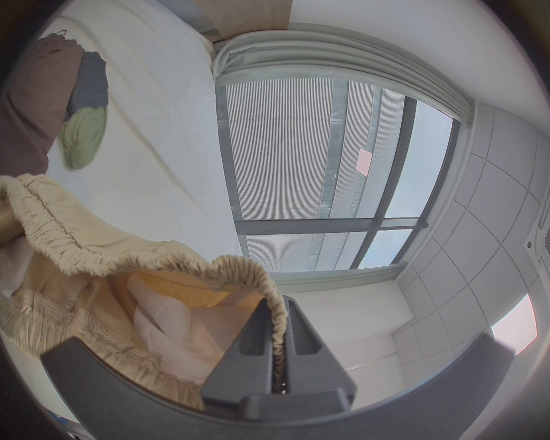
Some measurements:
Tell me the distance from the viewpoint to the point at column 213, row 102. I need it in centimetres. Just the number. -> 77
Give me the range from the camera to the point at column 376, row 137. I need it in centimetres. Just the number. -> 104
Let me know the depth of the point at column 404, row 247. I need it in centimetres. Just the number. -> 190
